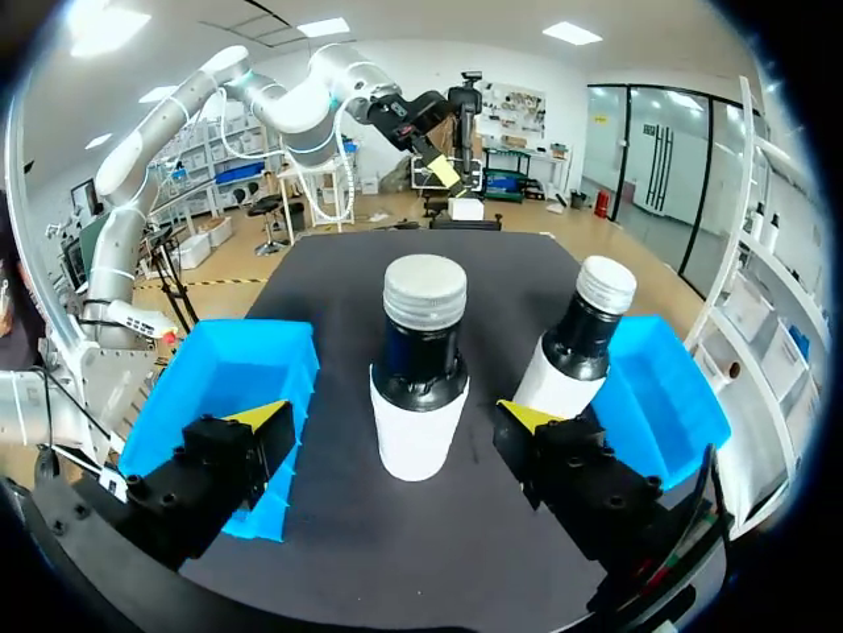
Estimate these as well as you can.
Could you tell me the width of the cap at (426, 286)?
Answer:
0.037 m
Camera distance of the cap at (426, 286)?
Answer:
0.120 m
